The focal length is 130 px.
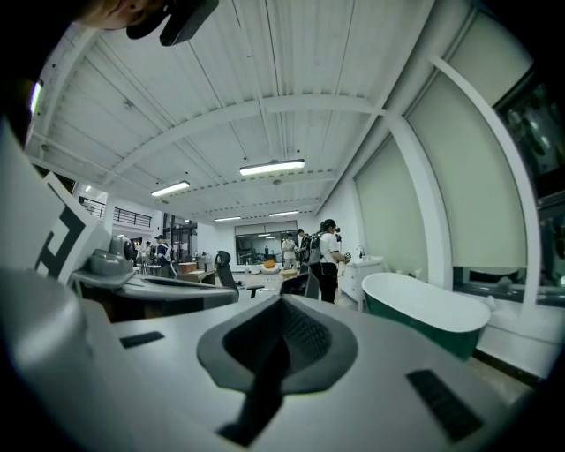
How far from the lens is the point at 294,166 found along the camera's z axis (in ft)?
7.18

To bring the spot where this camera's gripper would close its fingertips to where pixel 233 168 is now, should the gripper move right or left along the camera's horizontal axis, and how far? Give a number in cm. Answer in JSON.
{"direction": "left", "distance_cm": 105.5}

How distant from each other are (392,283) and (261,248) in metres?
3.71

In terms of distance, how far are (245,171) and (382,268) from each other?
2.79m

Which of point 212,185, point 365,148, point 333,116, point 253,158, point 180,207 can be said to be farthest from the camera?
point 180,207

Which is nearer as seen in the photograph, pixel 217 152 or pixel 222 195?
pixel 217 152

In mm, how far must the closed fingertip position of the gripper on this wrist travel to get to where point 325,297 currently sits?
1808

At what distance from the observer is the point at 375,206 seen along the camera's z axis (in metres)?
2.08

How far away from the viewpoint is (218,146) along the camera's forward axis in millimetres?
1913

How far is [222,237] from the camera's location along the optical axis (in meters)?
4.16

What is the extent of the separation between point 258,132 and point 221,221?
3.20 metres

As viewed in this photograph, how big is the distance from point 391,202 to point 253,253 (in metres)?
3.92

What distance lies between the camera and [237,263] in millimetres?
4270

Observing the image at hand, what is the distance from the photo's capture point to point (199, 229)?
13.637 ft

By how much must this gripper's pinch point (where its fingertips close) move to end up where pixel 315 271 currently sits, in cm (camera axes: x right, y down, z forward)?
(42.2, 50.3, 152.8)

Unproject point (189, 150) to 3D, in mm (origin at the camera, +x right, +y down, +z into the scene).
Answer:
(-1636, -1355, 1848)

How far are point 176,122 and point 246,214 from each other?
309.8cm

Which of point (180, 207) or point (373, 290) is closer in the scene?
point (373, 290)

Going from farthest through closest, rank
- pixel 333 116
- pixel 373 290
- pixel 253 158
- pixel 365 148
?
pixel 253 158
pixel 365 148
pixel 333 116
pixel 373 290

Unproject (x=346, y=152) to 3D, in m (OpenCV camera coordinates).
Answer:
(1.263, -1.514, 2.305)

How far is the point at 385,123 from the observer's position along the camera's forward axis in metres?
1.27

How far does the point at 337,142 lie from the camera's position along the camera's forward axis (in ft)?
6.77

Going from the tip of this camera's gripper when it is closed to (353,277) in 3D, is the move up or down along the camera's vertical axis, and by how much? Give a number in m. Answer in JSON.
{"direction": "down", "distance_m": 0.750}

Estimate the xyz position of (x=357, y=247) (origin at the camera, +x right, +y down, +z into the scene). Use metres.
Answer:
(1.495, 0.392, 2.447)

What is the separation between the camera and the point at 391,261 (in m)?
1.70

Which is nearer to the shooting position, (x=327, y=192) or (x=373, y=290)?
(x=373, y=290)

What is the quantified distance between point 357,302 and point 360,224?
1510 mm
